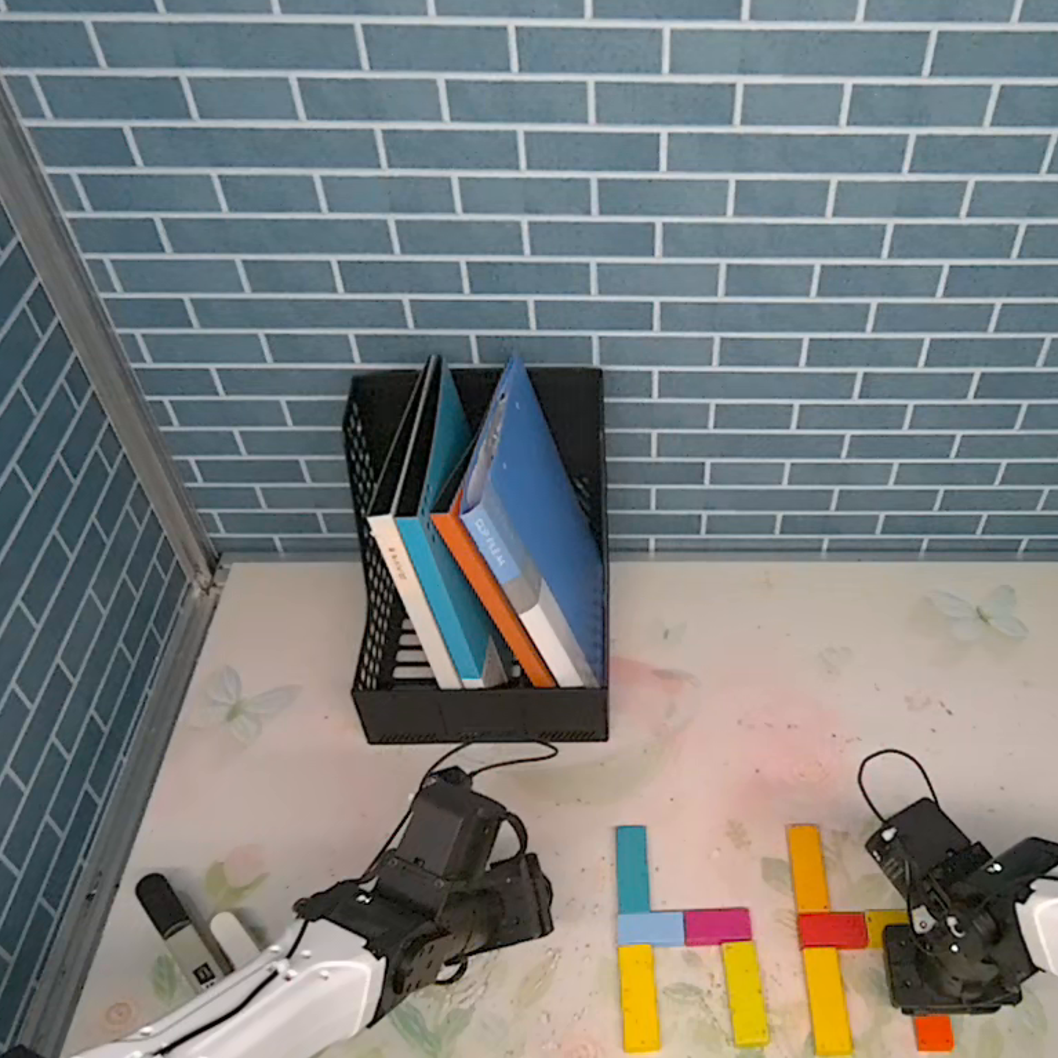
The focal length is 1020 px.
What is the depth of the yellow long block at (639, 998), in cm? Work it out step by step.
True size: about 9.1 cm
Endpoints: (639, 944), (639, 1053)
Size in the image = 1053 - 944 = 109 px
Distance from the camera = focal length * true size / size in the image = 1020 * 9.1 / 109 = 85.2 cm
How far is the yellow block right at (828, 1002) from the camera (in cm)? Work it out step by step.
True size: about 9.3 cm
Endpoints: (821, 946), (835, 1057)
Size in the image = sqrt((835 - 821)^2 + (1057 - 946)^2) = 112 px
Distance from the camera = focal length * true size / size in the image = 1020 * 9.3 / 112 = 84.7 cm
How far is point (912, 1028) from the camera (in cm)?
88.4
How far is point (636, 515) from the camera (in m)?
1.224
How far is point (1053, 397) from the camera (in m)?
1.100
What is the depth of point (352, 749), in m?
1.066
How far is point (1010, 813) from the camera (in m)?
1.020
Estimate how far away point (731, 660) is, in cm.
114.5
